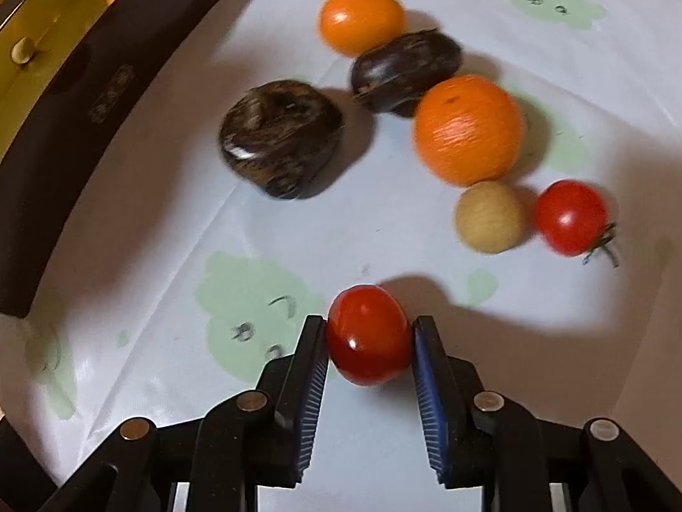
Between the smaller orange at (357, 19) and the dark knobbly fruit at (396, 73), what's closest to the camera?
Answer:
Looking at the smaller orange at (357, 19) and the dark knobbly fruit at (396, 73), the camera sits closer to the dark knobbly fruit.
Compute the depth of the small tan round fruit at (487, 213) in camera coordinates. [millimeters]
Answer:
Seen from the camera, the small tan round fruit at (487, 213) lies at a depth of 119 millimeters.
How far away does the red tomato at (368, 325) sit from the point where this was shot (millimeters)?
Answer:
Seen from the camera, the red tomato at (368, 325) lies at a depth of 109 millimeters.
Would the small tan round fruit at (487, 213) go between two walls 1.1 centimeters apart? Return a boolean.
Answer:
false
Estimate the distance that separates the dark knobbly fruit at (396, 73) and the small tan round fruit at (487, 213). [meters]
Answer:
In the real scene, the dark knobbly fruit at (396, 73) and the small tan round fruit at (487, 213) are separated by 0.058 meters, point to point.
